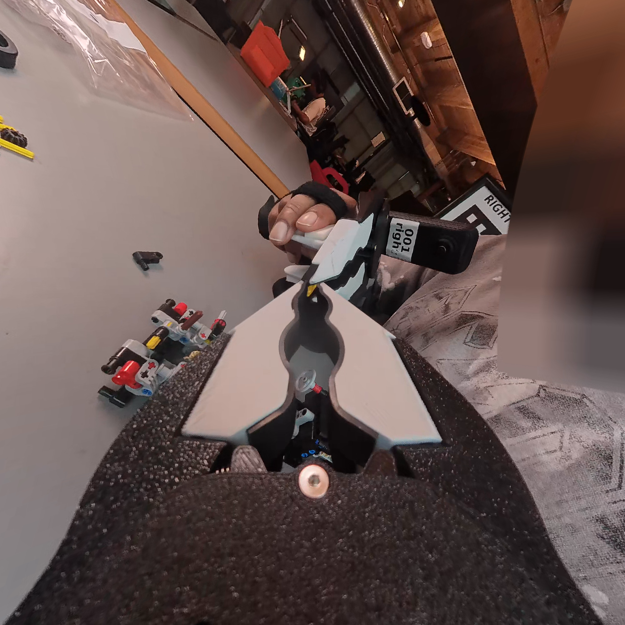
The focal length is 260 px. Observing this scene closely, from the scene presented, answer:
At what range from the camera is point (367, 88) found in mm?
4836

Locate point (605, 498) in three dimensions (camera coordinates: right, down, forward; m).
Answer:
(0.173, 0.110, 0.155)

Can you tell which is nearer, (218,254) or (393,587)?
(393,587)

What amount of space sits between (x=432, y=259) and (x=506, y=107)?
4.663 metres

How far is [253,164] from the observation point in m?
0.593

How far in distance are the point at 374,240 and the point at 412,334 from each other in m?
0.138

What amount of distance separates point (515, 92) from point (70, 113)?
182.69 inches

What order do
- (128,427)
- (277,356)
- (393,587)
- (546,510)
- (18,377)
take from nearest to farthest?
(393,587), (128,427), (277,356), (18,377), (546,510)

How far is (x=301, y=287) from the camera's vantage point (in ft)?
0.418

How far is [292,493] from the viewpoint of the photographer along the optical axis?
0.050m

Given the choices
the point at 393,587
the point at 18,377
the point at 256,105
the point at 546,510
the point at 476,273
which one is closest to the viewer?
the point at 393,587

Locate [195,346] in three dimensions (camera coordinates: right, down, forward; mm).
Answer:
(-91, 26, 204)

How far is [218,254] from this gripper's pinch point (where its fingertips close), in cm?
21.4

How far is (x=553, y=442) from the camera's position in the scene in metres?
0.181

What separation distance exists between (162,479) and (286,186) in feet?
2.225

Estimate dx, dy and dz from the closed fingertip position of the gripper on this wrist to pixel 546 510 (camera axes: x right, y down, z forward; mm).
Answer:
(146, 139, 12)

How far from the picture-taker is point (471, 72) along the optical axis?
11.222ft

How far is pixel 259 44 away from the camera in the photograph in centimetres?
206.6

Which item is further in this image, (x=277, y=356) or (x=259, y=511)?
(x=277, y=356)

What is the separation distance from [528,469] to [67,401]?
288mm

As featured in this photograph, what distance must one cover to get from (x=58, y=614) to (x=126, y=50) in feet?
2.078

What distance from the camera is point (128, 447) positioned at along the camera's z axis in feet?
0.200

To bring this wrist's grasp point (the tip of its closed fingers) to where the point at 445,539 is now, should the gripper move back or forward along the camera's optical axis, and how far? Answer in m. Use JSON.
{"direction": "back", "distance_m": 0.108}

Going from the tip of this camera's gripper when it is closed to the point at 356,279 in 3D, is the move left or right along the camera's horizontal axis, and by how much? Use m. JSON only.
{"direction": "right", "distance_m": 0.036}

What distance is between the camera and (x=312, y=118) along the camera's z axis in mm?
3562

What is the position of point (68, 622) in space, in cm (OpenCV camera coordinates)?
(-3.4, 4.3, 3.6)
